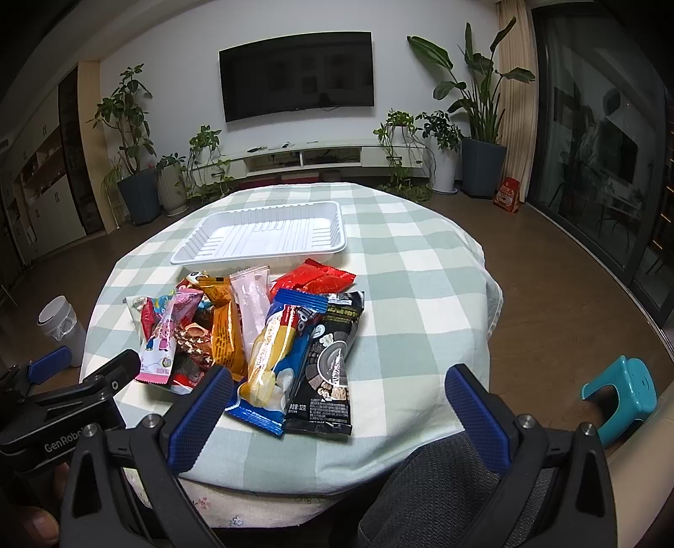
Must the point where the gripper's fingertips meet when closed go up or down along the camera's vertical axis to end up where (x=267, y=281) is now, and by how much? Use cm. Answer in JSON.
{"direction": "up", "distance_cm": 4.8}

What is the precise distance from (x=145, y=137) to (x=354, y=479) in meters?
3.06

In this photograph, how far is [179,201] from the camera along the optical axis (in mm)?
2011

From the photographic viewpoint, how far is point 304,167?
199.1 centimetres

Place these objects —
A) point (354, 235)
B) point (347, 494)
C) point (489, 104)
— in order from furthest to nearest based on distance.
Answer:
point (489, 104) → point (354, 235) → point (347, 494)

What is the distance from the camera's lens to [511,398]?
633mm

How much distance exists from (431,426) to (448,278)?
20.0 centimetres

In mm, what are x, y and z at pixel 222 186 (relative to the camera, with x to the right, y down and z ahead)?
(-1005, -928, 1956)

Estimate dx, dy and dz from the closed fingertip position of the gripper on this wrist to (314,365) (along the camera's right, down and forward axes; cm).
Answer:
(-1.9, 2.1, 7.1)

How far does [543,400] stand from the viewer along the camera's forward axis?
0.60m

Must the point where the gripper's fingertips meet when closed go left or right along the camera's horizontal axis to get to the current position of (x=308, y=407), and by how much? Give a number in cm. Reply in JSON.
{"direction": "left", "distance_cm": 2.3}

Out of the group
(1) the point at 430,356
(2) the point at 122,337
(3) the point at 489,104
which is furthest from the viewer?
(3) the point at 489,104

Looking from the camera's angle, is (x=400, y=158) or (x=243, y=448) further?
(x=400, y=158)

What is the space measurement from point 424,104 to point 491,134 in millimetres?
659

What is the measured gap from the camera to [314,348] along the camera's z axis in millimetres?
211

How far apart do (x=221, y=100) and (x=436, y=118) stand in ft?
6.33

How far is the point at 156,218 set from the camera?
2128 mm

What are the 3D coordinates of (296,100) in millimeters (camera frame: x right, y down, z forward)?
(-362, -1685, 1794)

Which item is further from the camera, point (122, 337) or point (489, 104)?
point (489, 104)

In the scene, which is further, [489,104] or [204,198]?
[204,198]

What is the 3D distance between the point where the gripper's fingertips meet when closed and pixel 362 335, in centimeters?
13.0

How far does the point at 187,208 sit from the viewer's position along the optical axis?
82.57 inches

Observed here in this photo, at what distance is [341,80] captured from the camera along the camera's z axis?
1.68 metres

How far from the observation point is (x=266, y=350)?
0.20m

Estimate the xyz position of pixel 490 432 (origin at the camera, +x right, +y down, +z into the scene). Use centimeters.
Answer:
(5.0, 4.6, 6.4)

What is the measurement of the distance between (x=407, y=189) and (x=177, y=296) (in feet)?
6.75

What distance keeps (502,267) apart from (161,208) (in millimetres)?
3017
